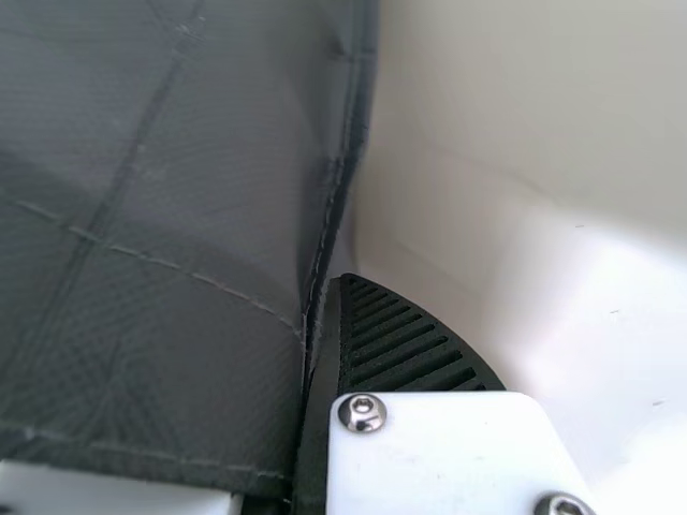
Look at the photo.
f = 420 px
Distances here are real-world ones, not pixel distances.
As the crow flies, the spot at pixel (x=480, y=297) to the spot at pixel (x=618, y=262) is 5.6 centimetres.
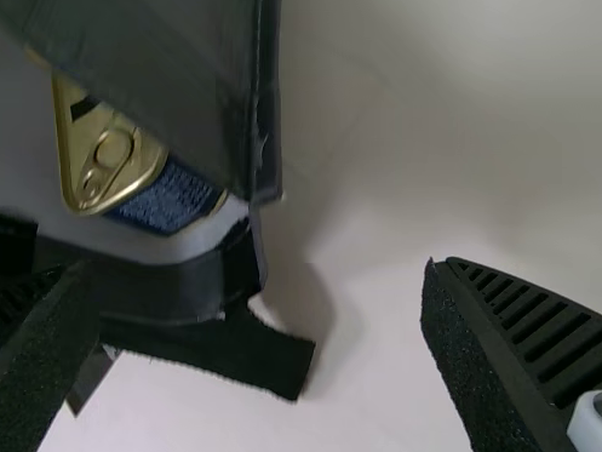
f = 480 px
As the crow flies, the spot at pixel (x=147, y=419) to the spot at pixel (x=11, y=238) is 11.0 centimetres.
